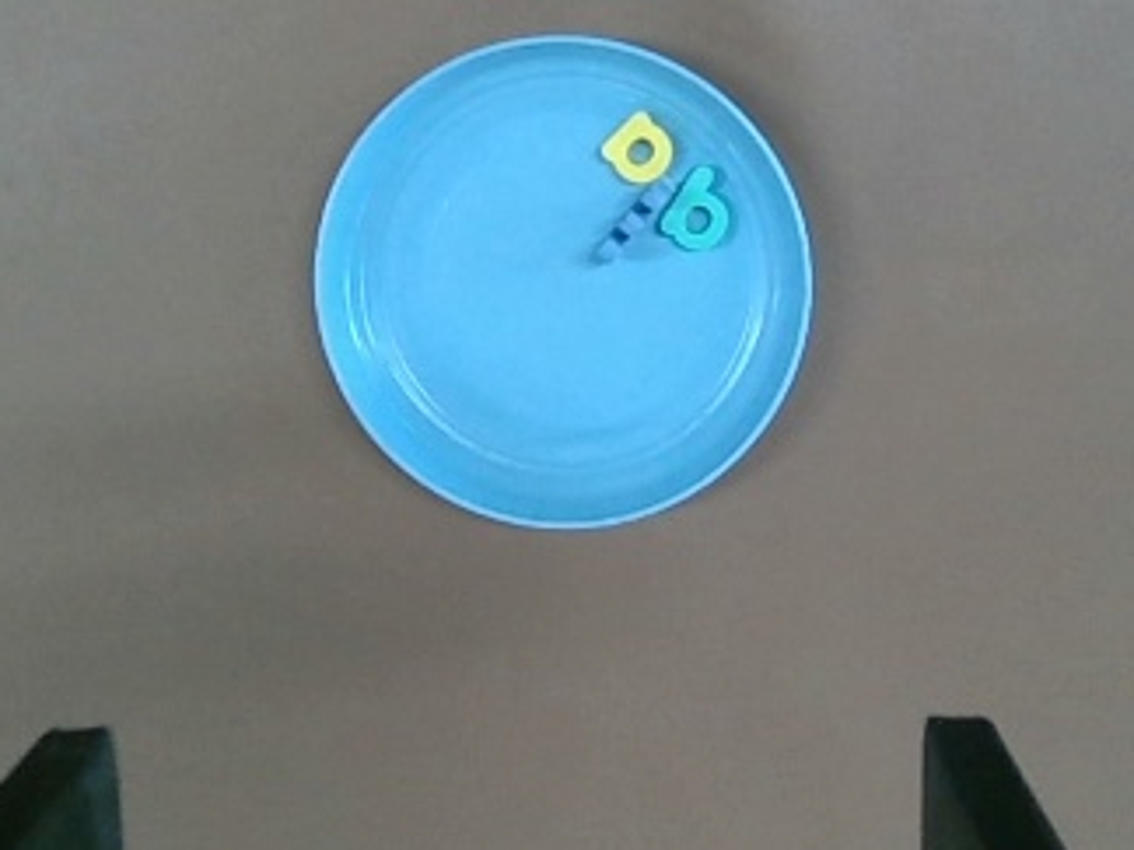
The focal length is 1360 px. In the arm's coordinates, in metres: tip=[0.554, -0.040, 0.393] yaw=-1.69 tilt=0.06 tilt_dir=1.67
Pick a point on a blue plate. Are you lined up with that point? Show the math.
Blue plate: pixel (551, 386)
Going straight down, the gripper lands at: (641, 291)
Gap right in the image ≈ -0.039 m
Gap up in the image ≈ -0.040 m
Image right, in the arm's axes = (cos(yaw), sin(yaw)) = (cos(-1.69), sin(-1.69)) = (-0.119, -0.993)
Image up, in the arm's axes = (-sin(yaw), cos(yaw)) = (0.993, -0.119)
Move = gap right × image right + gap up × image up = -0.039 × (-0.119, -0.993) + (-0.040) × (0.993, -0.119) = (-0.035, 0.043) m
New position = tip + move = (0.554, -0.040) + (-0.035, 0.043) = (0.519, 0.003) m
Distance to move = √((-0.035)² + 0.043²) = 0.055 m
Lined up (within 0.02 m)? 0.055 ≥ 0.02, so no
